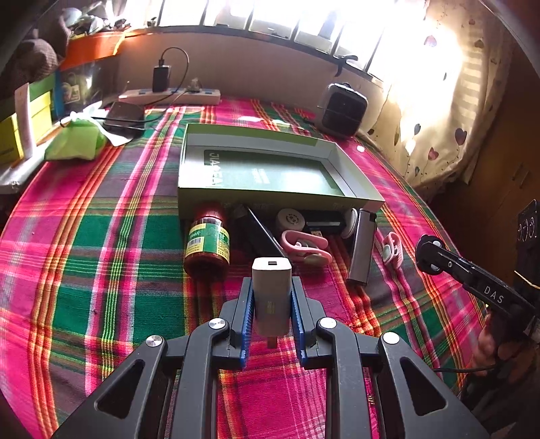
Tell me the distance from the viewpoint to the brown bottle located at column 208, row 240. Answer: In camera coordinates, the brown bottle located at column 208, row 240 has a depth of 13.4 centimeters.
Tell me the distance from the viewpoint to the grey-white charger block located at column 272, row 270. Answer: In camera coordinates, the grey-white charger block located at column 272, row 270 has a depth of 9.5 centimeters.
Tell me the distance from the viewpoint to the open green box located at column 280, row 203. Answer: In camera coordinates, the open green box located at column 280, row 203 has a depth of 19.3 centimeters.
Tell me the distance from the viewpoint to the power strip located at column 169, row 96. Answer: In camera coordinates, the power strip located at column 169, row 96 has a depth of 36.5 centimeters.
